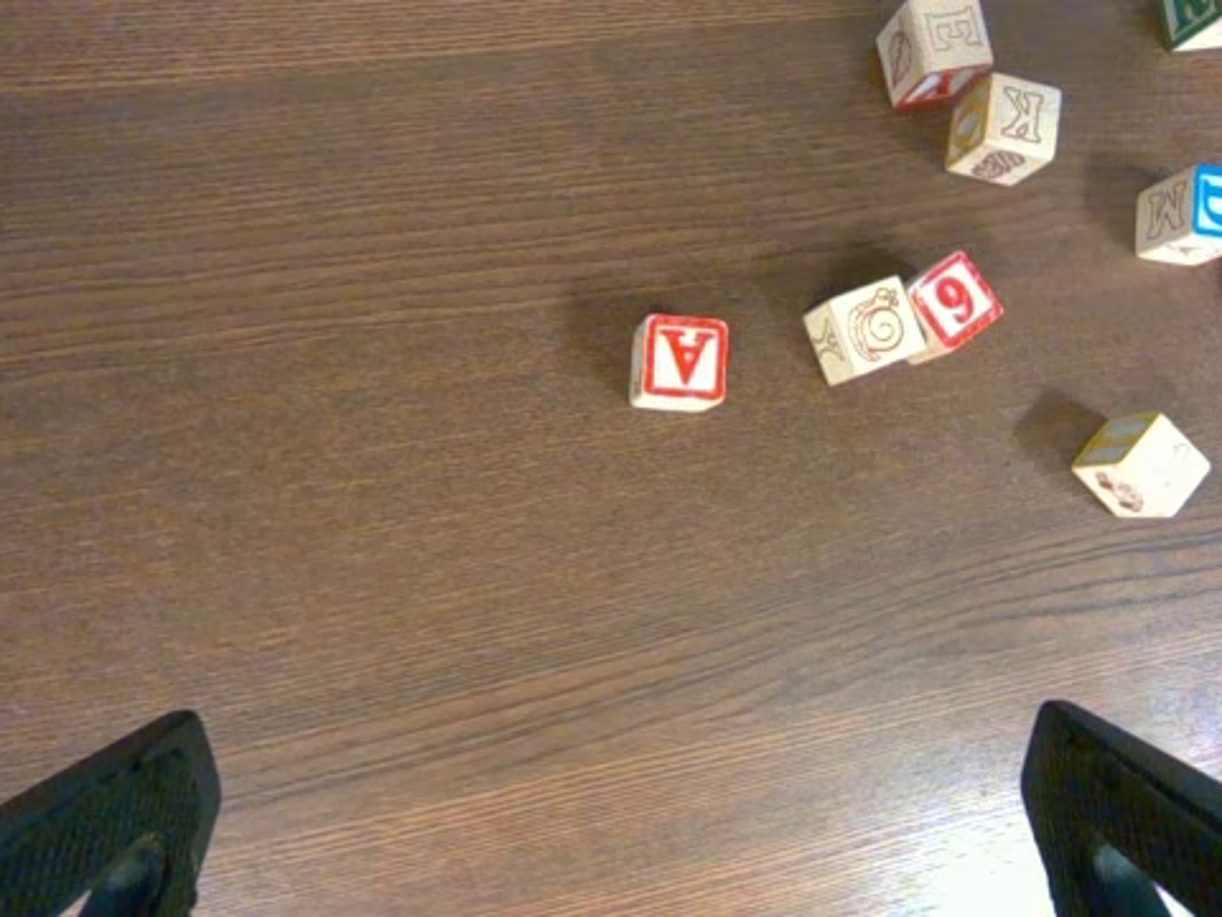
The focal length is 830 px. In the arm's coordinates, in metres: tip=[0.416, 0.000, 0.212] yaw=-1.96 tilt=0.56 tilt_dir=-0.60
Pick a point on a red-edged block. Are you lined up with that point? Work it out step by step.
Red-edged block: pixel (683, 345)
Spot straight below the gripper: (546, 603)
Gap right in the image ≈ 0.046 m
Gap up in the image ≈ 0.093 m
Image right, in the arm's axes = (cos(yaw), sin(yaw)) = (cos(-1.96), sin(-1.96)) = (-0.379, -0.925)
Image up, in the arm's axes = (-sin(yaw), cos(yaw)) = (0.925, -0.379)
Move = gap right * image right + gap up * image up = 0.046 * (-0.379, -0.925) + 0.093 * (0.925, -0.379) = (0.069, -0.078) m
Goal = tip + move = (0.416, 0.000) + (0.069, -0.078) = (0.485, -0.078) m
Distance to move = sqrt(0.069^2 + (-0.078)^2) = 0.104 m
Lined up (within 0.02 m)? 0.104 >= 0.02, so no
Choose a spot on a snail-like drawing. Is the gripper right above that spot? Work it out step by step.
Snail-like drawing: pixel (874, 322)
Spot straight below the gripper: (546, 603)
Gap right in the image ≈ 0.119 m
Gap up in the image ≈ 0.106 m
Image right, in the arm's axes = (cos(yaw), sin(yaw)) = (cos(-1.96), sin(-1.96)) = (-0.379, -0.925)
Image up, in the arm's axes = (-sin(yaw), cos(yaw)) = (0.925, -0.379)
Move = gap right * image right + gap up * image up = 0.119 * (-0.379, -0.925) + 0.106 * (0.925, -0.379) = (0.053, -0.150) m
Goal = tip + move = (0.416, 0.000) + (0.053, -0.150) = (0.469, -0.150) m
Distance to move = sqrt(0.053^2 + (-0.150)^2) = 0.159 m
Lined up (within 0.02 m)? 0.159 >= 0.02, so no
